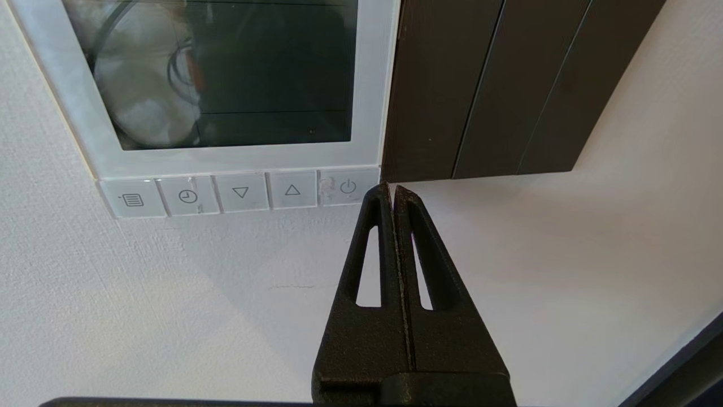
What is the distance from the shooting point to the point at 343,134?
0.360 ft

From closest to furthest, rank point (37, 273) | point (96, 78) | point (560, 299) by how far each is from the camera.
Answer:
point (96, 78) → point (37, 273) → point (560, 299)

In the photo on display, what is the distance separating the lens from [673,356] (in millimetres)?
340

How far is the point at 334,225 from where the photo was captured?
0.154 m

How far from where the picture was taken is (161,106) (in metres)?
0.095

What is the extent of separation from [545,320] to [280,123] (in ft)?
0.743

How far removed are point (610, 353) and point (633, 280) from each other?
0.341 feet

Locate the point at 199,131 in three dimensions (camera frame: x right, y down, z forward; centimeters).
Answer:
(-4.5, -2.2, 10.1)

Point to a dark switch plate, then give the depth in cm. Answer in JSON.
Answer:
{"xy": [508, 85], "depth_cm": 11.7}

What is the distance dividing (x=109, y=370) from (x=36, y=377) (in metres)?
0.030

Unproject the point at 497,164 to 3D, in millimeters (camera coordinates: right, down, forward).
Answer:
(52, -18, 139)

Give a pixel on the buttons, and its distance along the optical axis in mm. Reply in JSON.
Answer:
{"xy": [240, 194], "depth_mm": 116}

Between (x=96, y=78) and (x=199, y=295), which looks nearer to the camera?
(x=96, y=78)

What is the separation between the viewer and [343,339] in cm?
7.6

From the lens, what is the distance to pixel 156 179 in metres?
0.107

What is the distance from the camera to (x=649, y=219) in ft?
0.652

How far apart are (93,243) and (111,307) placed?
1.48 inches

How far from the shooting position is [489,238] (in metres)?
0.180

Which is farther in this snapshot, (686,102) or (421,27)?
(686,102)
